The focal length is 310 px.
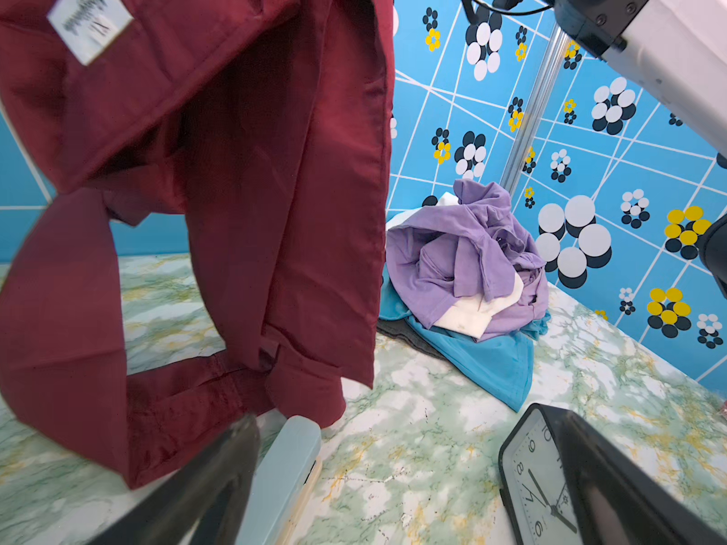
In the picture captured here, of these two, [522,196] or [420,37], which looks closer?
[420,37]

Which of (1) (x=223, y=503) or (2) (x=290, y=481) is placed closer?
(1) (x=223, y=503)

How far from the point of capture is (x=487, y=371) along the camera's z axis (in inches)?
17.73

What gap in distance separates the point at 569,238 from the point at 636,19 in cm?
68.8

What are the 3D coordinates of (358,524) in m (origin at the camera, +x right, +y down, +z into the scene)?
(-0.002, 0.208, 0.286)

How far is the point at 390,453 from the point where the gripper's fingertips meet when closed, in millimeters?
280

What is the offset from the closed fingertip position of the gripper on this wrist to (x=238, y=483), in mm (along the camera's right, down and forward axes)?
(-48, 11, 1)

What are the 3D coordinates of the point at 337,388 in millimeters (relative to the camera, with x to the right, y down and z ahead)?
(-21, 99, 292)

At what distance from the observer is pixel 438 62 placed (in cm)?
63.4

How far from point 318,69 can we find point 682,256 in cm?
78.1

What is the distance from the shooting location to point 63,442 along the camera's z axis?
0.283 meters

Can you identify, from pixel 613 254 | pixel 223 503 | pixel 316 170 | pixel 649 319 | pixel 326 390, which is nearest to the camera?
pixel 223 503

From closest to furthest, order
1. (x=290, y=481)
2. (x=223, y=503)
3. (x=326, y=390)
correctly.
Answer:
1. (x=223, y=503)
2. (x=290, y=481)
3. (x=326, y=390)

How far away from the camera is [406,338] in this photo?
0.481 meters

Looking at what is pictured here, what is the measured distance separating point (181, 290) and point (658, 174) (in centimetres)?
92.8

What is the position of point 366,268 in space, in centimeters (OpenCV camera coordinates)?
(0.4, -0.3, 22.2)

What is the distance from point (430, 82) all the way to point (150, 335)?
2.179 ft

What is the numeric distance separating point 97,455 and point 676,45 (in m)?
0.517

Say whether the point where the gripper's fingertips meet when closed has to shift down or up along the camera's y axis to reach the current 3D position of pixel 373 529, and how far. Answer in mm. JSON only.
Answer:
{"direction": "down", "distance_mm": 167}

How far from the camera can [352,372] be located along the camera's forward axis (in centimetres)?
26.4

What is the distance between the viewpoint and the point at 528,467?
290 millimetres

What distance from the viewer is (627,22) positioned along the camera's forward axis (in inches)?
7.00

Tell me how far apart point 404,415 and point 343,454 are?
8.5cm

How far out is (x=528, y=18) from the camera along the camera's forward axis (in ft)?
2.164

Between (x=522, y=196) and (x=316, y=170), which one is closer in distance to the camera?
(x=316, y=170)

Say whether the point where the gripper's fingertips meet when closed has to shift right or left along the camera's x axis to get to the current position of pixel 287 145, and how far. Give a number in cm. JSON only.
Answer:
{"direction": "left", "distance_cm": 5.8}

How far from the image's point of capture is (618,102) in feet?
2.011
